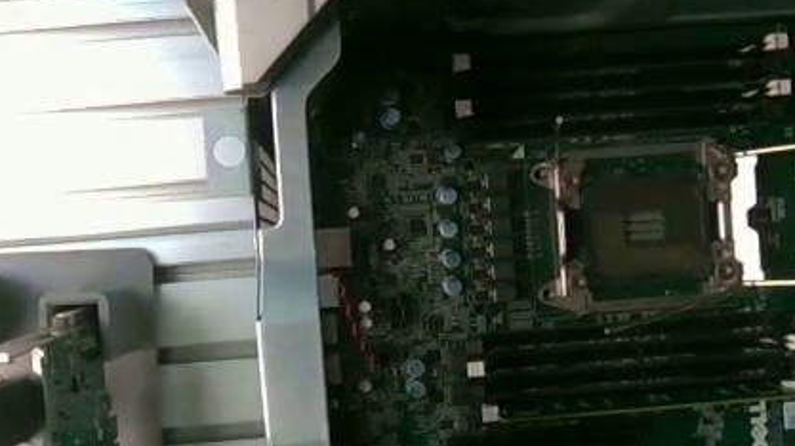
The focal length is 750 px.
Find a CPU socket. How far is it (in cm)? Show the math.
Pixel: (641, 212)
Endpoints: (556, 233), (731, 221)
Size in the image = √((731 − 556)² + (233 − 221)²) = 175 px
Real size ≈ 8.2 cm
Distance from the camera = focal length × real size ÷ size in the image = 750 × 8.2 ÷ 175 = 35.1 cm
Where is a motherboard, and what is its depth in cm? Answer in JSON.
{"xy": [630, 265], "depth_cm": 34.8}
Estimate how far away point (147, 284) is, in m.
0.36
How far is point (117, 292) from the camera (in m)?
0.35
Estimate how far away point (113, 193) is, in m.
0.36
